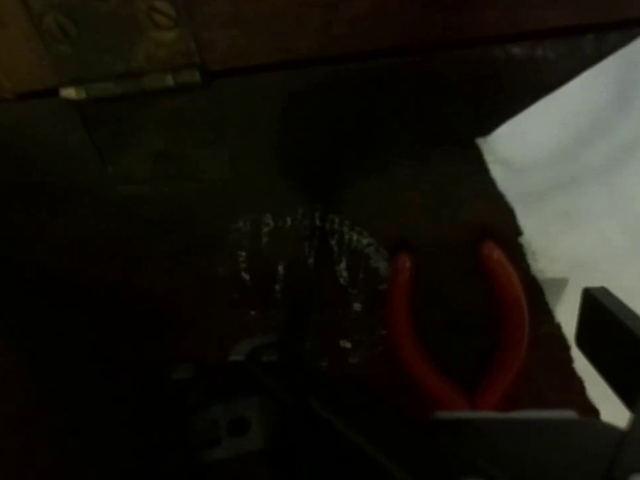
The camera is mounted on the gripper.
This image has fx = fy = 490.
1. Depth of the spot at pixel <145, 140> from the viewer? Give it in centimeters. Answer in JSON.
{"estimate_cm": 15.0}
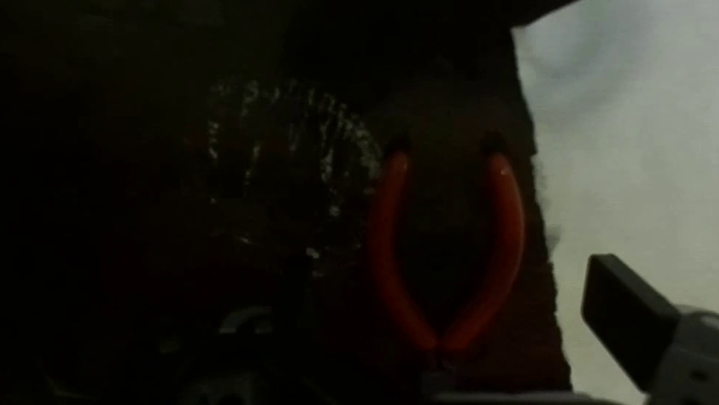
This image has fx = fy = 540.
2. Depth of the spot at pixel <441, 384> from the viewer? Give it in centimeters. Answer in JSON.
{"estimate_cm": 21.3}
